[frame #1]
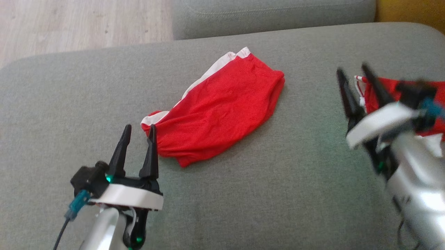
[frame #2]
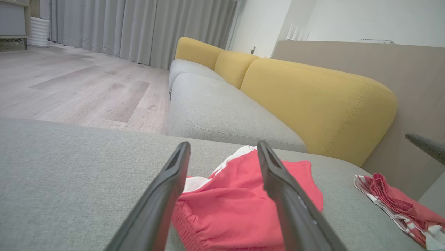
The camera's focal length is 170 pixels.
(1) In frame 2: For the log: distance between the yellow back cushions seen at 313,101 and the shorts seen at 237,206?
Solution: 801 mm
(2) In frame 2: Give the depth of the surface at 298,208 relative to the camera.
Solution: 64 mm
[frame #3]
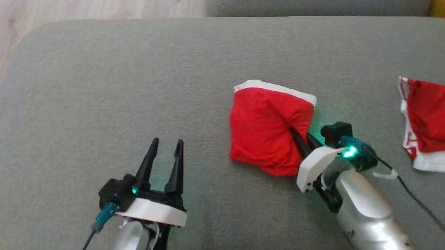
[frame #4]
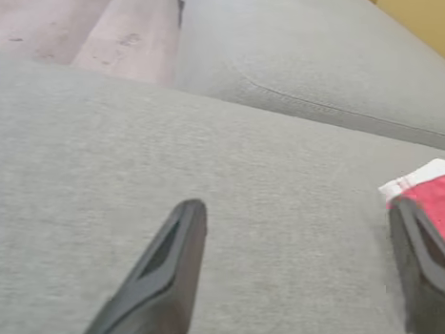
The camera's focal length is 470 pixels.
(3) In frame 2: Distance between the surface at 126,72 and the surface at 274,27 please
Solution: 1914 mm
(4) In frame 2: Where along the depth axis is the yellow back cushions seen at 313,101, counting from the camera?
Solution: 827 mm
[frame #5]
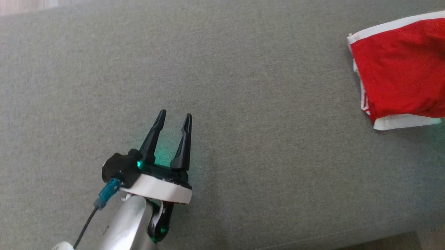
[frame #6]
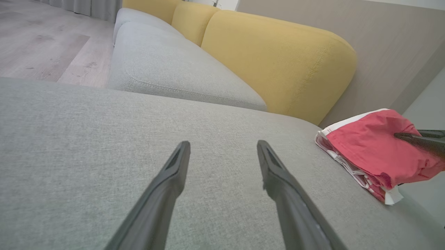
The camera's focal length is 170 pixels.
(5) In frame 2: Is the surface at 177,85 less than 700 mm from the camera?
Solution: No
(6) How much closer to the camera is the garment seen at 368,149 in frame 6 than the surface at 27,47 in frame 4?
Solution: 957 mm
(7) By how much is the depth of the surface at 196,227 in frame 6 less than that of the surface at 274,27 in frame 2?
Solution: 1718 mm
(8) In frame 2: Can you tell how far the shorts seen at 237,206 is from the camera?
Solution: 194 mm
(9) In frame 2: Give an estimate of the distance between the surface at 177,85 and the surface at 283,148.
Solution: 832 mm
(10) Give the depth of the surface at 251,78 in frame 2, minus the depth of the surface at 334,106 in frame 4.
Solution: 911 mm
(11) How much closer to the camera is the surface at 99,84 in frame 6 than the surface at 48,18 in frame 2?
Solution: 1470 mm
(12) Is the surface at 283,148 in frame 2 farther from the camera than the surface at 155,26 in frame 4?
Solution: No
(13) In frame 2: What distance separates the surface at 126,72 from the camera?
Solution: 2217 mm
